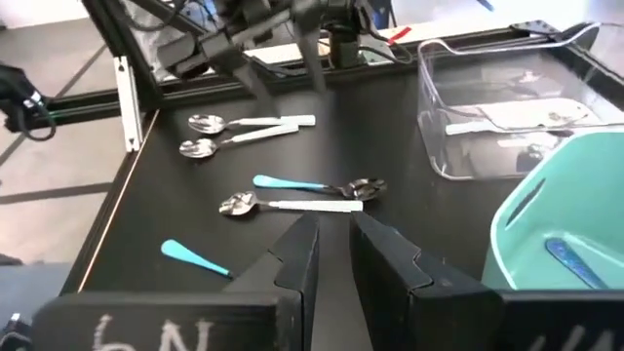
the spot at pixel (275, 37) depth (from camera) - 11.4 inches
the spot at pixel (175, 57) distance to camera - 10.4 inches
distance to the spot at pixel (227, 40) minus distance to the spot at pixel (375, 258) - 7.5 inches
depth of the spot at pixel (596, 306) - 1.3 inches
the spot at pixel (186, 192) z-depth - 16.9 inches
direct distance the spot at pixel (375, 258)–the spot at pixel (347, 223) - 11.3 inches
